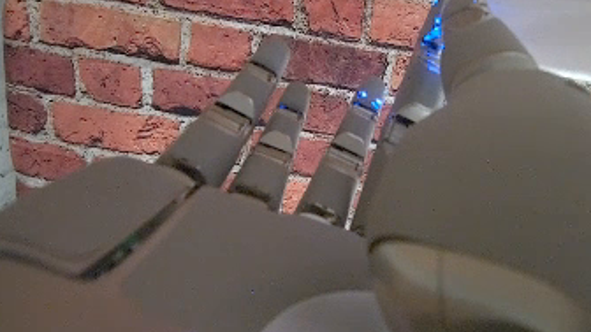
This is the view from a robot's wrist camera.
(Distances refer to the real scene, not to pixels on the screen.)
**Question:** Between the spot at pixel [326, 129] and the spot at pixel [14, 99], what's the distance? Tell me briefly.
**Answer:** 46.5 cm or so.

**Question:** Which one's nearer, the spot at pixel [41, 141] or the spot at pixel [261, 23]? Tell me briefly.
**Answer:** Should be the spot at pixel [261, 23].

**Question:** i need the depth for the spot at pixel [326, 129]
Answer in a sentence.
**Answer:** The spot at pixel [326, 129] sits about 59.4 cm away.

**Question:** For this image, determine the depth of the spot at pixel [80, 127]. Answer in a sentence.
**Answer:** It's about 64.1 cm away.

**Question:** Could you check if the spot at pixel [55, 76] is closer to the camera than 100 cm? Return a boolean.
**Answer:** True

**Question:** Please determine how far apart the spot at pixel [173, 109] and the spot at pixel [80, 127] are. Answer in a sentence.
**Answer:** My estimate is 14.7 cm.

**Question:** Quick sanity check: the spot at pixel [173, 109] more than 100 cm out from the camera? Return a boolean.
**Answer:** False

